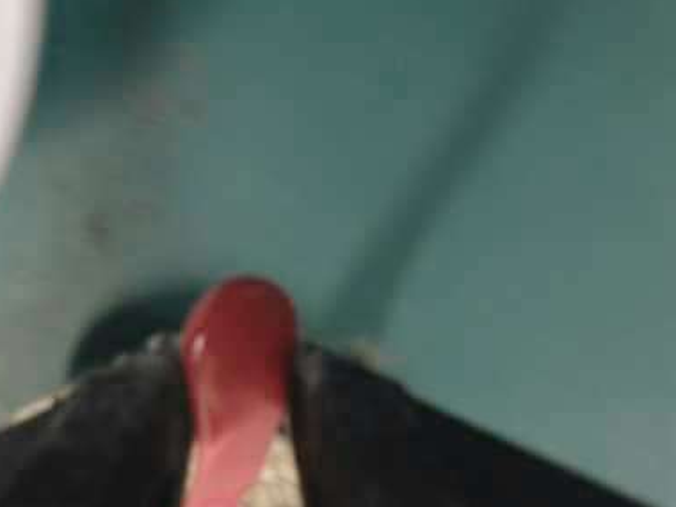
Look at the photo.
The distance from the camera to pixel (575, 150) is 24.5 cm.
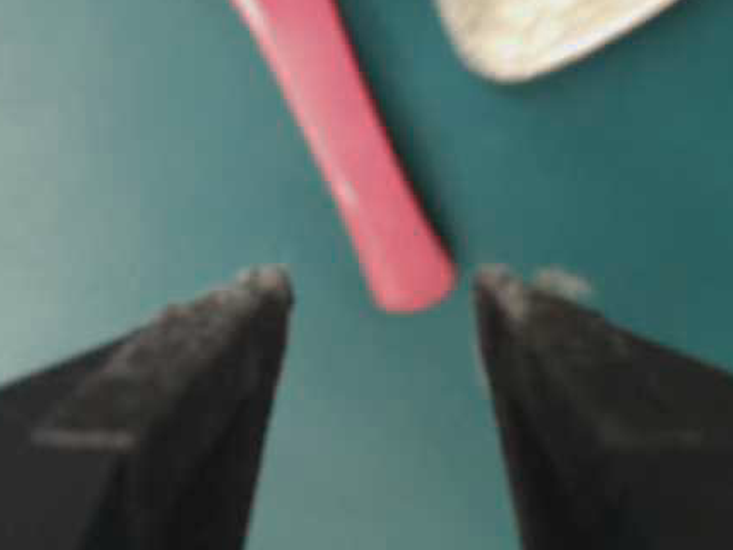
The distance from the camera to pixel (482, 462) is 26.3 cm.
